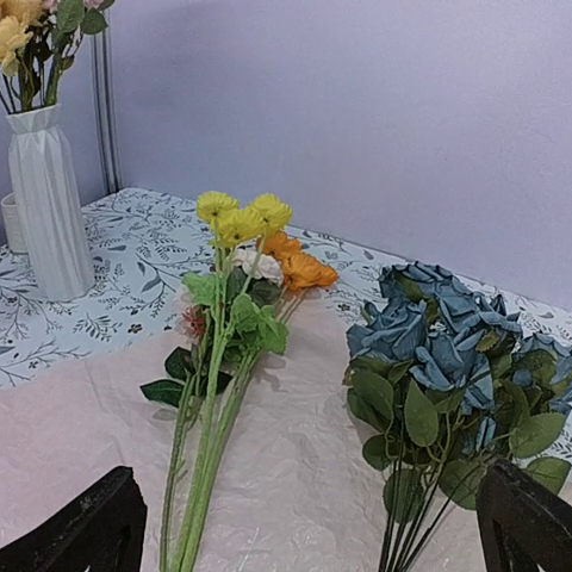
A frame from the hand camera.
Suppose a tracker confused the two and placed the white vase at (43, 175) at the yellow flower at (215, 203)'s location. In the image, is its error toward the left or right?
Right.
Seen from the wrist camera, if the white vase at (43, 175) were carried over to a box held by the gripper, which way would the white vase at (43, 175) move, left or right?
Right.
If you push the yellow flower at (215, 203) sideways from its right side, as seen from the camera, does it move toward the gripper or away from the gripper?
Away from the gripper.
